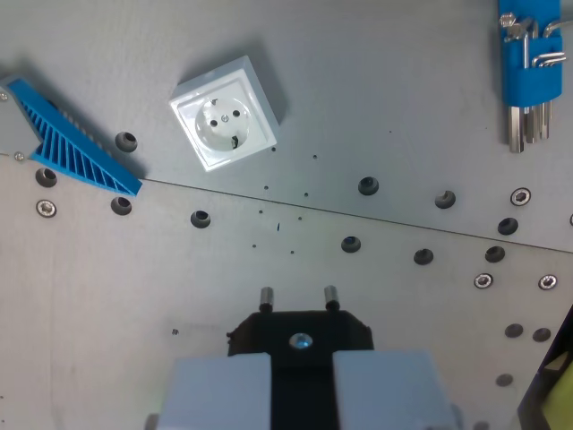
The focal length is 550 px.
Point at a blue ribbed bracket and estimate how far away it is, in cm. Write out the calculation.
Pixel: (66, 150)
Endpoints: (49, 166), (79, 130)
Apparent size = √((79 - 49)² + (166 - 130)²) = 47 px
Physical size ≈ 3.6 cm
Distance = focal length · physical size / apparent size = 550 · 3.6 / 47 = 42.1 cm
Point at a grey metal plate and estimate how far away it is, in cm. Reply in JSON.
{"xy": [100, 284], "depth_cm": 52.8}
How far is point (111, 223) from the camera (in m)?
0.497
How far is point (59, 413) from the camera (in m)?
0.607
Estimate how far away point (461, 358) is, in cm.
57.4
